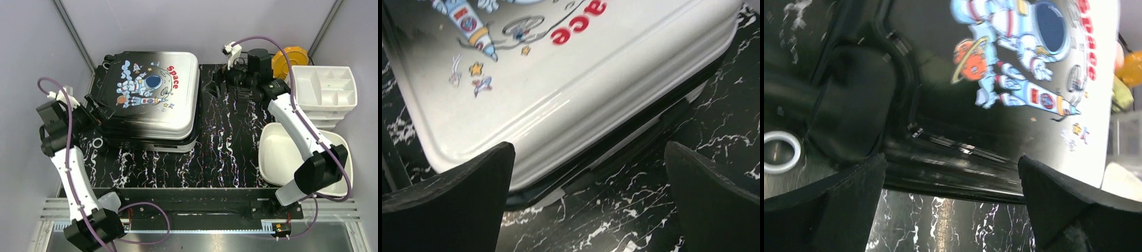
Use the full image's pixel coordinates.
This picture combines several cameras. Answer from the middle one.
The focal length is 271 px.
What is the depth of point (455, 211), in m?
0.086
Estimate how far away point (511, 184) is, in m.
0.292
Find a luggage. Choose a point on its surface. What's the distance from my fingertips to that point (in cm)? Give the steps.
Where the fingertips would meet: pixel (587, 149), depth ≈ 14.9 cm
Luggage: pixel (574, 49), depth ≈ 26.5 cm
Ahead = object depth - fingertip depth = 26.5 - 14.9 = 11.6 cm
Right of the fingertips ≈ -1.4 cm
Down from the fingertips ≈ -8.3 cm
Straight-line distance = sqrt(ahead^2 + right^2 + down^2) = sqrt(11.6^2 + (-1.4)^2 + (-8.3)^2) = 14.3 cm
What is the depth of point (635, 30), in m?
0.258
